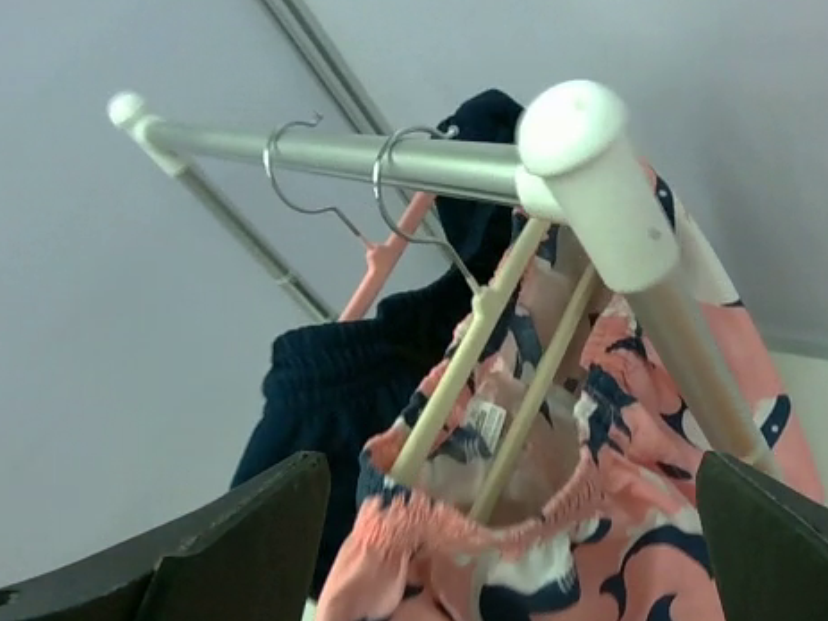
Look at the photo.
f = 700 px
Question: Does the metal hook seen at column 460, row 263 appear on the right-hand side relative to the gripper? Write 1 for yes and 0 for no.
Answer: 0

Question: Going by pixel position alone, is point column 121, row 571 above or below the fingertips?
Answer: below

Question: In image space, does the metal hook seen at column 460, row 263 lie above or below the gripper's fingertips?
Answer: above

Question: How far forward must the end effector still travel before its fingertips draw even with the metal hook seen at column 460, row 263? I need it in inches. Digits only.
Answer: 8.9

